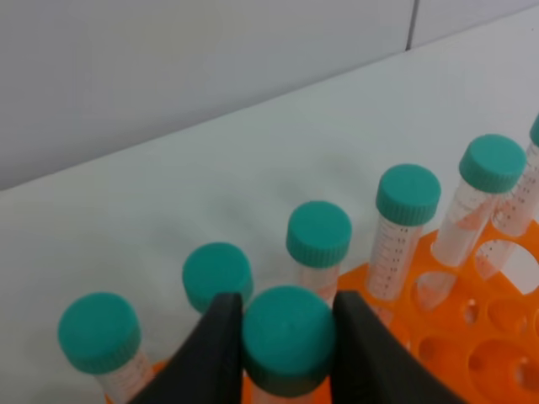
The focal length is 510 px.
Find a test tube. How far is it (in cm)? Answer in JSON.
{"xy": [288, 341], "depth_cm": 10.2}
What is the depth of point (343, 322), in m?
0.10
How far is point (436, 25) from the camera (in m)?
0.50
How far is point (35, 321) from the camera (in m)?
0.32
